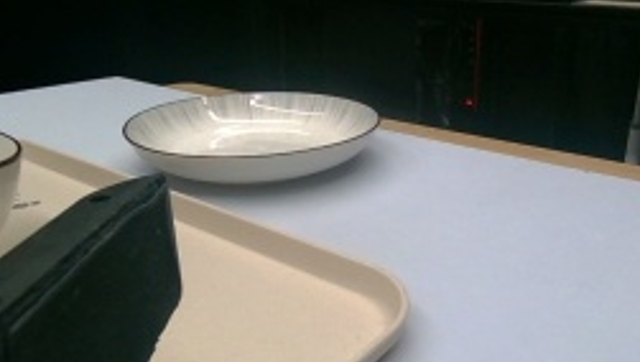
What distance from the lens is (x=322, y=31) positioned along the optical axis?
111.1 centimetres

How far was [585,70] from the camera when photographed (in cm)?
132.4

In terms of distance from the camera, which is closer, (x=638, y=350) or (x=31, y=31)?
(x=638, y=350)

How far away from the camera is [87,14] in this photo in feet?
3.18

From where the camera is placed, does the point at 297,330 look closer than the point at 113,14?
Yes

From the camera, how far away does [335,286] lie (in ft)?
0.82

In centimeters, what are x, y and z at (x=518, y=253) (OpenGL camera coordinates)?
(10.3, -3.8, -27.7)

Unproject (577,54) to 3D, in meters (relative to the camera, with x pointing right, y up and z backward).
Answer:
(0.653, 0.320, -1.320)

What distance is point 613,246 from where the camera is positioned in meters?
0.28

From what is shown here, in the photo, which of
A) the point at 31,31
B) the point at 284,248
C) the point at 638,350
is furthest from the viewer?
the point at 31,31

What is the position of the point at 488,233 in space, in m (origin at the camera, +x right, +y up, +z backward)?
(0.093, -0.029, -0.298)

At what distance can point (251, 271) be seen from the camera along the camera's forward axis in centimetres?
26.4

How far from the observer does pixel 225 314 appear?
23.4cm

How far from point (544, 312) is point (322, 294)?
0.313ft

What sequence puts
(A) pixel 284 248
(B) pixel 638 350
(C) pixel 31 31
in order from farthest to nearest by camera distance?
(C) pixel 31 31, (A) pixel 284 248, (B) pixel 638 350

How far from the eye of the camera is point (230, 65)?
1154 mm

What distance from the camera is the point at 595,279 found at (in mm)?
250

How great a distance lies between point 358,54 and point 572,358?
972 millimetres

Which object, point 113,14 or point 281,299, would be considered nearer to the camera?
point 281,299

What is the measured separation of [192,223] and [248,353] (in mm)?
117

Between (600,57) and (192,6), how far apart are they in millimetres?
970

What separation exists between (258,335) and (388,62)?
3.136 feet

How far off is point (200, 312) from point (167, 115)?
0.24 m
